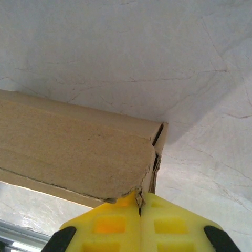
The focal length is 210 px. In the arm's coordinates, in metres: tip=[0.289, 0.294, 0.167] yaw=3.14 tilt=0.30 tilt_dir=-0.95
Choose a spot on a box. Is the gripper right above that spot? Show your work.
Box: at (60, 152)
Spot straight below the gripper: (162, 128)
Gap right in the picture ~ -0.042 m
Gap up in the picture ~ 0.020 m, after correcting for the viewing angle (in raw pixels, the point is below the landing spot)
Picture right, in the arm's axes = (cos(yaw), sin(yaw)) = (cos(3.14), sin(3.14)) = (-1.000, 0.002)
Picture up, in the arm's axes = (-sin(yaw), cos(yaw)) = (-0.002, -1.000)
Move = gap right * picture right + gap up * picture up = -0.042 * (-1.000, 0.002) + 0.020 * (-0.002, -1.000) = (0.042, -0.020) m
Target = tip + move = (0.289, 0.294) + (0.042, -0.020) = (0.331, 0.274) m
Length of the move = sqrt(0.042**2 + (-0.020)**2) = 0.047 m
Lined up (within 0.02 m)? 0.047 >= 0.02, so no
